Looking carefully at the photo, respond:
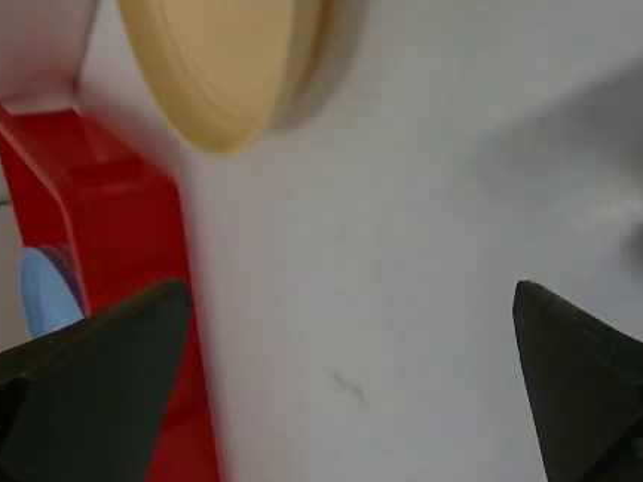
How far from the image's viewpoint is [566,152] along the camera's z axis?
15.5 cm

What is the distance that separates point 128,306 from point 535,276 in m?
0.118

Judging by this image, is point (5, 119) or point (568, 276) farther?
point (5, 119)

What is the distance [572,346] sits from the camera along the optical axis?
0.337 ft

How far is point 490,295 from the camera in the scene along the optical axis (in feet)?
0.642

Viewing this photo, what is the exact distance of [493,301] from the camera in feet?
0.640

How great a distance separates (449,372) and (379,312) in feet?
0.144

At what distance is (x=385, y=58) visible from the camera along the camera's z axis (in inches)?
8.16

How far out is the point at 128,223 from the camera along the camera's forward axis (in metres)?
0.409

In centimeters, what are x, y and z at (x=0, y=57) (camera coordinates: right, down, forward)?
(-29.1, -16.8, 54.6)

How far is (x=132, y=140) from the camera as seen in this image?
1.639 ft

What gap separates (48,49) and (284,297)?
1.269 feet

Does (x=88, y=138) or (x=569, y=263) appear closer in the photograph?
(x=569, y=263)

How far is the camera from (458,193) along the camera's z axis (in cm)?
19.5

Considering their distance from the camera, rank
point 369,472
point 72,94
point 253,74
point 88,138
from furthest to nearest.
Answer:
point 72,94
point 88,138
point 369,472
point 253,74

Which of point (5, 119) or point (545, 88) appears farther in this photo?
point (5, 119)

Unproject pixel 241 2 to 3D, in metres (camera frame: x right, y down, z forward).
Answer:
(-0.038, -0.113, 0.276)

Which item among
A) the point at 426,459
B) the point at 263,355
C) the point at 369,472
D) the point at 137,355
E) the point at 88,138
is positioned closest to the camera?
the point at 137,355

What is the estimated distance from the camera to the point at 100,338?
106 millimetres

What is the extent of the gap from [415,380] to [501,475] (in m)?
0.051

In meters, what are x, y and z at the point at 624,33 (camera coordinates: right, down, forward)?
(0.073, -0.050, 0.133)

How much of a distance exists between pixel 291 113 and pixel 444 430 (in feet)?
0.512
